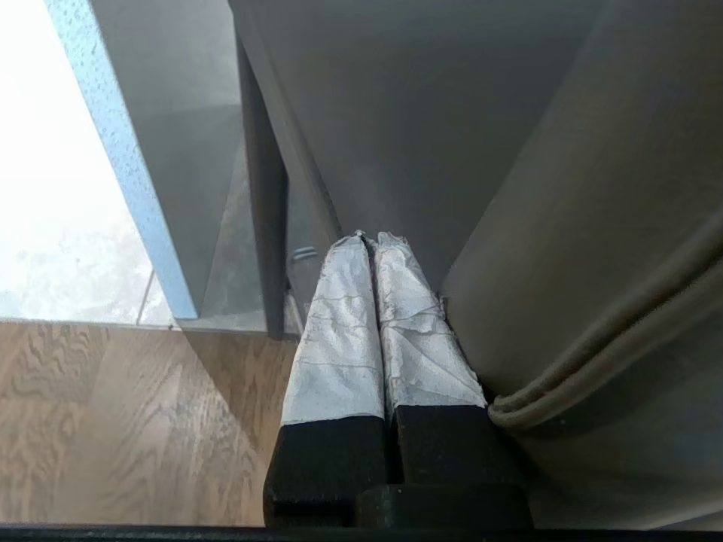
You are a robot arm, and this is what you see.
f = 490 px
[INFO] the spot at pixel (291,461) observed depth (millimetres): 73
[INFO] nearest pick (the spot at pixel (190,494), the spot at pixel (453,403)): spot at pixel (453,403)
[INFO] distance from camera to the spot at pixel (1,245) (millimetres): 868
[INFO] the spot at pixel (119,423) distance from lens (millimetres): 702
[INFO] the spot at pixel (453,403)–the spot at pixel (1,245) distance (millimetres): 1052
